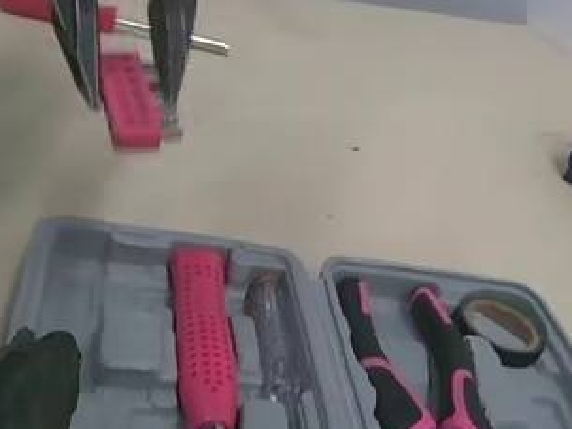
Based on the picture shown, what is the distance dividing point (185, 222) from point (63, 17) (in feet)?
0.423

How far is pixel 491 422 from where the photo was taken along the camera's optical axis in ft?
0.936

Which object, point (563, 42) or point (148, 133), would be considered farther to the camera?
point (563, 42)

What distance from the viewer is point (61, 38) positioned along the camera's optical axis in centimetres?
27.3

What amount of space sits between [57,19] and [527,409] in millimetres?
239

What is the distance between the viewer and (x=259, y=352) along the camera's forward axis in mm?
289

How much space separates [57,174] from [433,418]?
0.219m

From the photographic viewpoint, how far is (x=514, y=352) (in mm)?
332

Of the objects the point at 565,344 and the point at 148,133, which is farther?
the point at 565,344

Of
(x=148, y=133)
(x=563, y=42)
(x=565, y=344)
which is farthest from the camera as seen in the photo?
(x=563, y=42)

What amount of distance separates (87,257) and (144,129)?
0.081 metres

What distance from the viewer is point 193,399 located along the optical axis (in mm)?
251

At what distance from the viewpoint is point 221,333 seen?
0.913ft

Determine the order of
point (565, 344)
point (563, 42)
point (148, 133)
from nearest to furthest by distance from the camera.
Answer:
point (148, 133), point (565, 344), point (563, 42)

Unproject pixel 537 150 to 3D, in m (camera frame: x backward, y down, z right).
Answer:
(-0.616, -0.052, 0.207)

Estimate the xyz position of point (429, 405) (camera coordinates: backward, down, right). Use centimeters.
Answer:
(-28.8, 7.6, 5.7)

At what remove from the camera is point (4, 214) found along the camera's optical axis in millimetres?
334

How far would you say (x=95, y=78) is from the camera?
10.38 inches

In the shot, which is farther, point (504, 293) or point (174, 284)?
point (504, 293)

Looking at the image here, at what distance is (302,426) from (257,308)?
67 mm

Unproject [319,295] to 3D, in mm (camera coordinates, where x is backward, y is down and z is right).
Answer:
(-323, 36, 14)

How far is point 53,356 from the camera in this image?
0.092 meters
